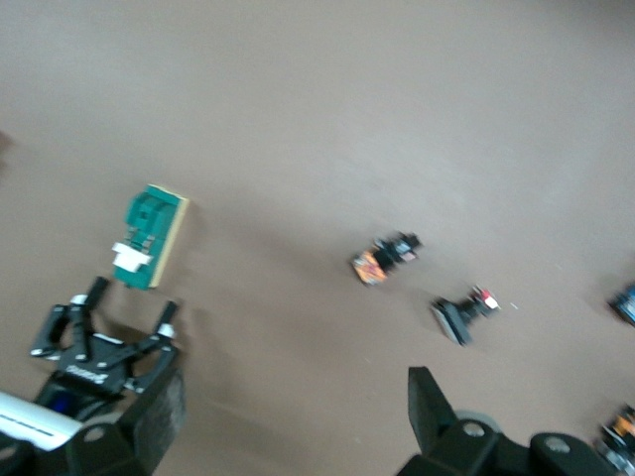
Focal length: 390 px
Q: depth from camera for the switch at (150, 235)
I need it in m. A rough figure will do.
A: Approximately 0.44 m.
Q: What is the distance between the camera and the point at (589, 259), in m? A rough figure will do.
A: Roughly 0.43 m from the viewpoint.
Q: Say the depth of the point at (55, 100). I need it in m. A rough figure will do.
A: The camera is 0.47 m from the point at (55, 100).
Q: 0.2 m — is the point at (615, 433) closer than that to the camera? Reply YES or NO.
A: NO
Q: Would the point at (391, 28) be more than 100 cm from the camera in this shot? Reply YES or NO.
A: NO
